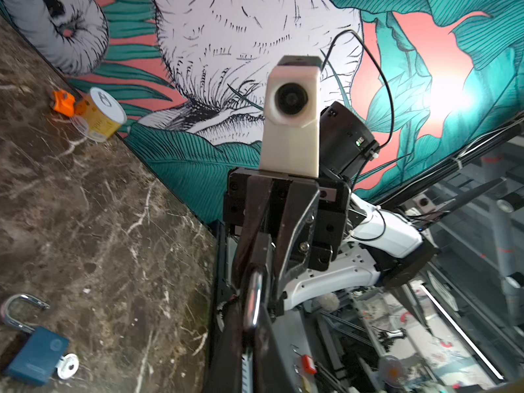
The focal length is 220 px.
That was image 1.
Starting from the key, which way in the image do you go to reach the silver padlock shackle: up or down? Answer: Up.
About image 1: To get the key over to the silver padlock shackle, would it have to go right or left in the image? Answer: Right.
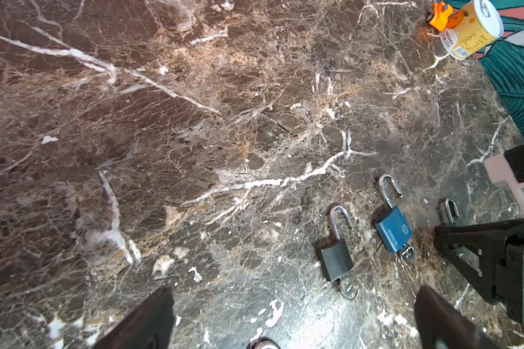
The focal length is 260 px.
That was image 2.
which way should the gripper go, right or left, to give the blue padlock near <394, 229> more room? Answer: Left.
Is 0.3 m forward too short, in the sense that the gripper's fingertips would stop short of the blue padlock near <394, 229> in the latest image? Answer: No.
